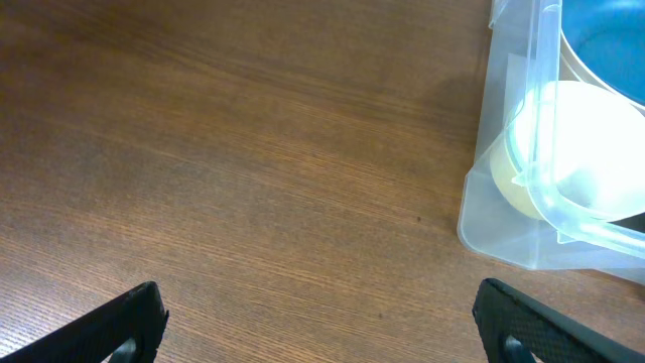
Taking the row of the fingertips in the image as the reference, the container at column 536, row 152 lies above it.
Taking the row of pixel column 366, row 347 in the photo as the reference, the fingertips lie above it.
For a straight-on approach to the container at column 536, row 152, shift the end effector 12 cm to the right and 1 cm up.
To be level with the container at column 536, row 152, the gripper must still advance 10 cm.
